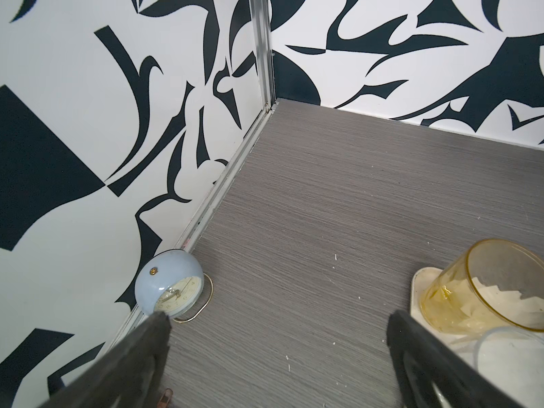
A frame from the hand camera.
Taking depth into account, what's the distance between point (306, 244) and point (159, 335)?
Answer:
332 millimeters
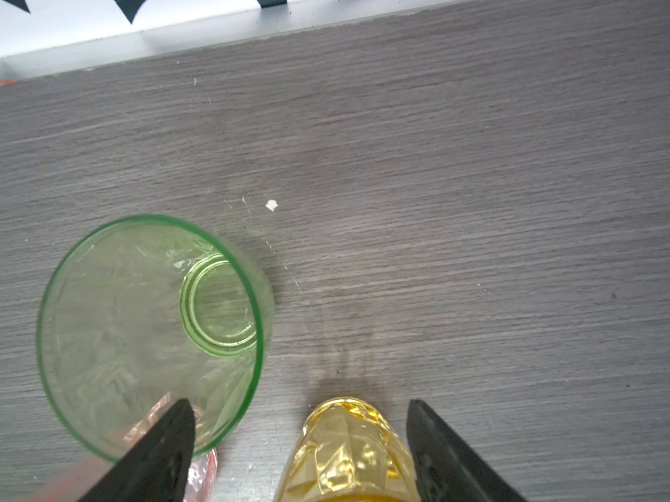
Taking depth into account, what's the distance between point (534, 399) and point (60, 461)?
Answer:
323 millimeters
